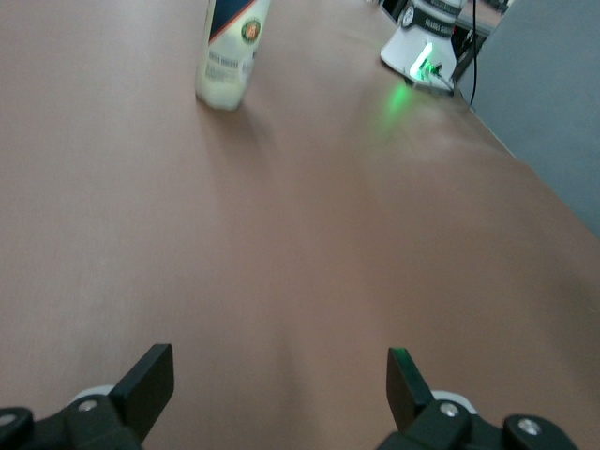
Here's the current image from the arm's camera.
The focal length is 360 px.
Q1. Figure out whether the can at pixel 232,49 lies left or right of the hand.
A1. Left.

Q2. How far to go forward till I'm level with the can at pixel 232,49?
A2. About 32.4 centimeters.

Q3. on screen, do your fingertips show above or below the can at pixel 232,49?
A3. Below.

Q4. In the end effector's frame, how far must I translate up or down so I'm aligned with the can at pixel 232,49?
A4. 26.6 centimeters up.

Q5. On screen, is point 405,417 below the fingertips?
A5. Yes.

